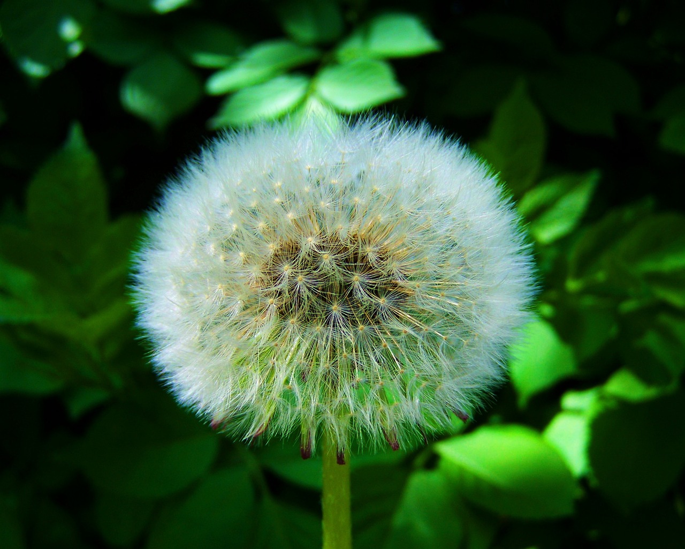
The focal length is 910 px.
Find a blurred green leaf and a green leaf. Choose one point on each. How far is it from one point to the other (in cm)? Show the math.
Blurred green leaf: pixel (146, 451), depth ≈ 26.9 cm
Green leaf: pixel (509, 472), depth ≈ 25.8 cm
Gap in the image plane ≈ 10.5 cm
Depth gap = 26.9 - 25.8 = 1.1 cm
Total distance = √(gap in the image plane² + depth gap²) = √(10.5² + 1.1²) = 10.6 cm
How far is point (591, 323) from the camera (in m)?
0.27
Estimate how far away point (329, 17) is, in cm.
30.7
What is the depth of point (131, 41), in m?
0.30
